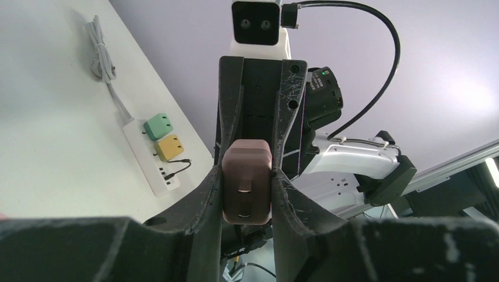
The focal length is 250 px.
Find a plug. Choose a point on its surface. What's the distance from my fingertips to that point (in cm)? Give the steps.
Where the fingertips would meet: pixel (248, 172), depth ≈ 14.9 cm
Plug: pixel (158, 126), depth ≈ 50.2 cm
Forward = object depth - fingertip depth = 50.2 - 14.9 = 35.3 cm
Right of the fingertips ≈ -18.2 cm
Down from the fingertips ≈ -4.9 cm
Distance = sqrt(forward^2 + right^2 + down^2) = sqrt(35.3^2 + (-18.2)^2 + (-4.9)^2) = 40.0 cm
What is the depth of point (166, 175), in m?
0.498
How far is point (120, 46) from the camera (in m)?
0.641
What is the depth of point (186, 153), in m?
0.675
